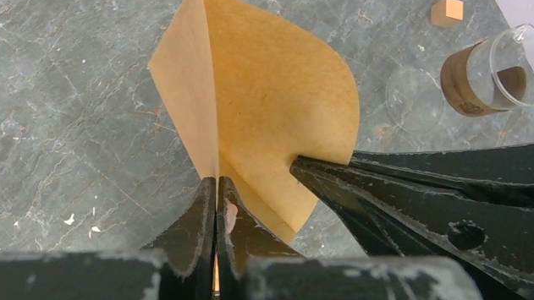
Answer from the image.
the wooden cube distance along gripper axis: 0.319 meters
the wooden cube side relative to gripper (left/right): right
